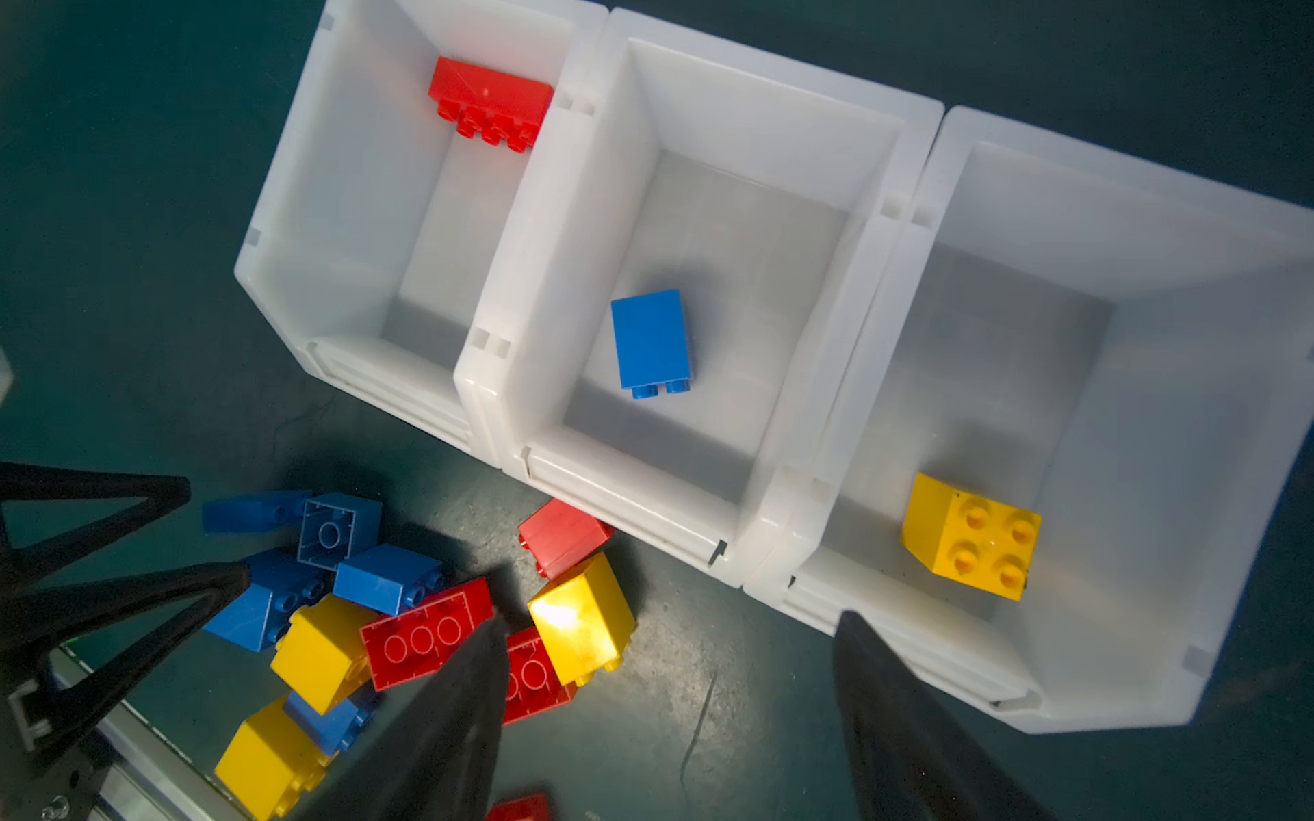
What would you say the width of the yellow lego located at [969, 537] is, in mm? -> 32
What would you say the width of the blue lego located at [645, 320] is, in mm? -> 32
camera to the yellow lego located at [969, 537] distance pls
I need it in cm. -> 17.7
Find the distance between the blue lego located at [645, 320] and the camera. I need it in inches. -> 8.2
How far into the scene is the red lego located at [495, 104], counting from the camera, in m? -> 0.226
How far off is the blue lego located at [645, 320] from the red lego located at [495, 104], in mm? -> 128
